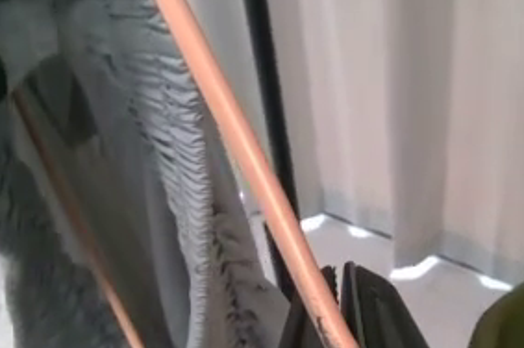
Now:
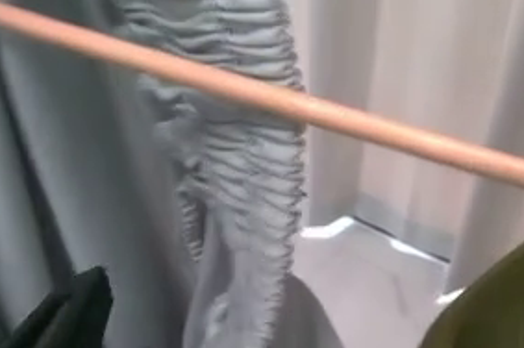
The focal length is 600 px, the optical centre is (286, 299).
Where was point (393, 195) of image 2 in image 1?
[479, 231]
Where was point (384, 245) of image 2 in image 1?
[473, 282]
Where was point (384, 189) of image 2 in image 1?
[469, 226]
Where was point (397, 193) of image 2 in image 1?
[482, 229]
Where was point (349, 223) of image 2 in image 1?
[434, 262]
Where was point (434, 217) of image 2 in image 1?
[523, 251]
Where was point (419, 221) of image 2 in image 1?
[507, 256]
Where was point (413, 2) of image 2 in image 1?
[487, 48]
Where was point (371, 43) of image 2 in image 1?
[447, 89]
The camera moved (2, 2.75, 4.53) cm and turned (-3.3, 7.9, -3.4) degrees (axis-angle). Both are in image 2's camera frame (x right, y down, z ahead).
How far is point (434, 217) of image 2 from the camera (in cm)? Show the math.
Same point in image 1: (523, 251)
Lens distortion: small
Without the rotation = (523, 251) rotated by (3.3, -7.9, 3.4) degrees = (436, 230)
Shift in y = 230 - 217 = 13 px
Pixels from centre = 230 - 299 = -69 px
Depth = (focal length × move down - pixels from centre × move ahead) / shift = (600 × 2.75 - (-69) × 4.53) / 13 = (1650 - (-312.57)) / 13 = 1962.57 / 13 = 151.0 cm
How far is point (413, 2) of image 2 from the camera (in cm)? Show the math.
Same point in image 1: (487, 48)
Lens distortion: small
Without the rotation = (487, 48) rotated by (3.3, -7.9, 3.4) degrees = (417, 27)
Shift in y = 27 - 2 = 25 px
Pixels from centre = 27 - 299 = -272 px
Depth = (focal length × move down - pixels from centre × move ahead) / shift = (600 × 2.75 - (-272) × 4.53) / 25 = (1650 - (-1232.16)) / 25 = 2882.16 / 25 = 115.3 cm
